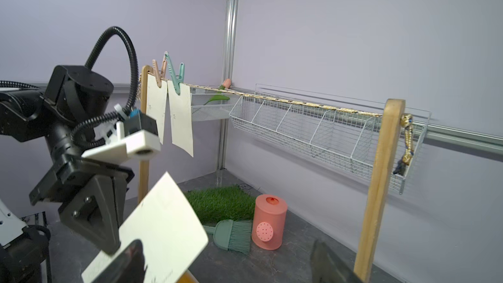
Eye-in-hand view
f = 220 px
- left or right the mint clothespin: left
- the mint clothespin camera range: 17.6 inches
